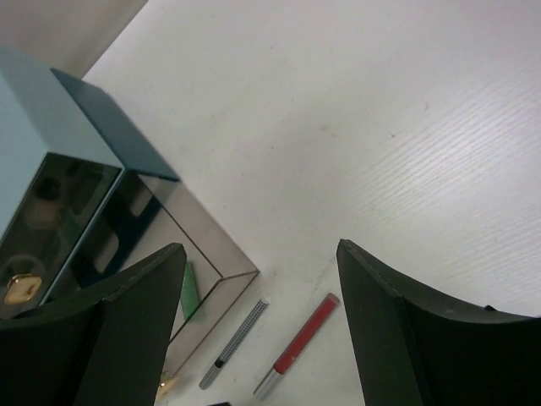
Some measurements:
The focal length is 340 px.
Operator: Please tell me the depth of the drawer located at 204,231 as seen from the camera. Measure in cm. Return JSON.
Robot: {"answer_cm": 40}
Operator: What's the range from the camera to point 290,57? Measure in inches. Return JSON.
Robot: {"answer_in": 14}
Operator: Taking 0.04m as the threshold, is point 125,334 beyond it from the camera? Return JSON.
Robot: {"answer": true}
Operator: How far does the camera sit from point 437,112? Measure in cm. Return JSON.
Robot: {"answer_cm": 29}
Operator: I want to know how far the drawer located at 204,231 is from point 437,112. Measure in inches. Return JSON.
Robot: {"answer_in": 11}
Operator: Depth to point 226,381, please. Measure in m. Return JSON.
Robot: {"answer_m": 0.36}
